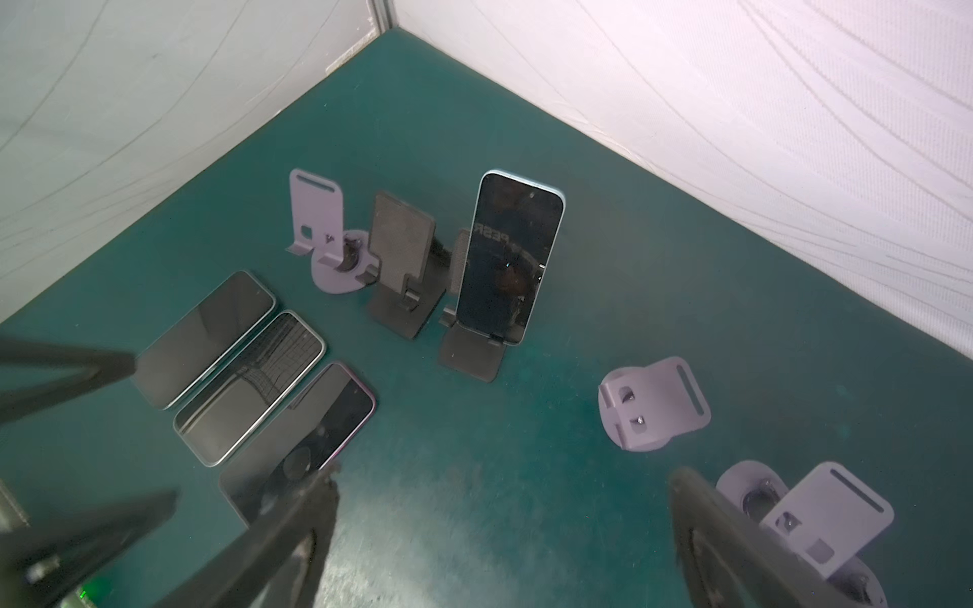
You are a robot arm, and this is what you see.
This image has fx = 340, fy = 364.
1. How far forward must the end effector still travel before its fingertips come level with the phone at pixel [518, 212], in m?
Looks like 0.212 m.
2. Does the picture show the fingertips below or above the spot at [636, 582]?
The fingertips appear above the spot at [636, 582] in the picture.
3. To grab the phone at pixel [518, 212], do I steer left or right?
Pretty sure it's right.
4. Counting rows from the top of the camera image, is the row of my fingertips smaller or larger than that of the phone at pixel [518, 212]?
The row number is larger for the fingertips.
